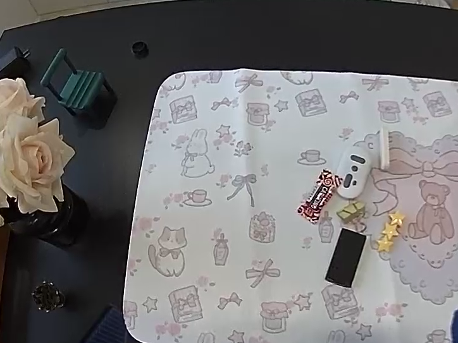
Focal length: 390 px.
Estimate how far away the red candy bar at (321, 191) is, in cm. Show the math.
Real size ≈ 6.6 cm
Edge pixels: (305, 218), (333, 173)
Size in pixels = √((333 − 305)² + (218 − 173)²) = 53 px
Depth = focal length × real size ÷ size in pixels = 390 × 6.6 ÷ 53 = 48.6 cm
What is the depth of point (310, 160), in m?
0.509
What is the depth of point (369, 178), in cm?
50.0
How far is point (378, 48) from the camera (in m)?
0.579
